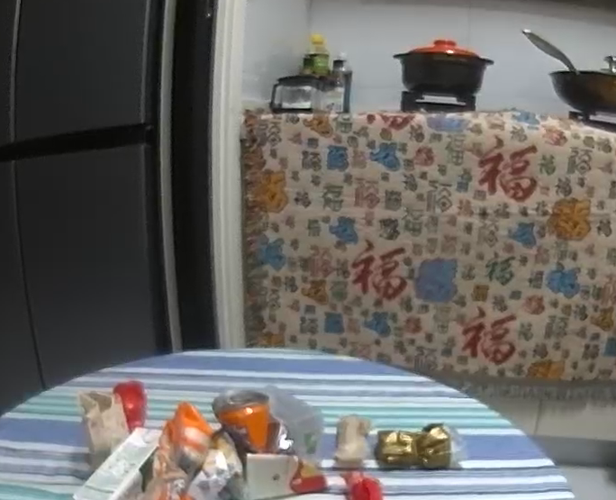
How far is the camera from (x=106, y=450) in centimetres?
44.6

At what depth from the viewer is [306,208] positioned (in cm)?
115.9

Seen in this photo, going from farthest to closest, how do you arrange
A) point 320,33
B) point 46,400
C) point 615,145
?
1. point 320,33
2. point 615,145
3. point 46,400

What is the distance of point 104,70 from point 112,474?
3.391 feet

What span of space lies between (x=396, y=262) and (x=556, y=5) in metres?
1.07

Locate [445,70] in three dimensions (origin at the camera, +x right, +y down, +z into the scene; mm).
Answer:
(324, -462, 1318)

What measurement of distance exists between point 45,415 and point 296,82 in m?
0.98

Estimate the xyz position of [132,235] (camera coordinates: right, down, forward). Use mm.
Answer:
(-400, -45, 1227)

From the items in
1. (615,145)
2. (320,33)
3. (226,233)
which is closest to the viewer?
(615,145)

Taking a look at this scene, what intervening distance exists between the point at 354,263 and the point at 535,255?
1.227 feet

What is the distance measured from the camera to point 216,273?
3.877 ft

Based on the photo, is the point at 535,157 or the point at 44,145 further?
the point at 44,145

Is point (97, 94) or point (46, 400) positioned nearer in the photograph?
point (46, 400)

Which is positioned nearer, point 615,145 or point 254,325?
point 615,145

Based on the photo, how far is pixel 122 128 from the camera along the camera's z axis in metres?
1.20

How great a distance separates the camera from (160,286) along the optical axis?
4.063 feet

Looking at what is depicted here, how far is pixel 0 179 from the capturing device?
1.32 m

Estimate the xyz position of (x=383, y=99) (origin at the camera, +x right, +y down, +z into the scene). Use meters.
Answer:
(0.221, -0.483, 1.707)

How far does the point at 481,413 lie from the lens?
595mm

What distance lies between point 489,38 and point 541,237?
2.800 ft

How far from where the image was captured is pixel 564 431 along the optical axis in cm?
112.7

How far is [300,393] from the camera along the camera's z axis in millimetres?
644

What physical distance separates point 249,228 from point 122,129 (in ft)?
1.25
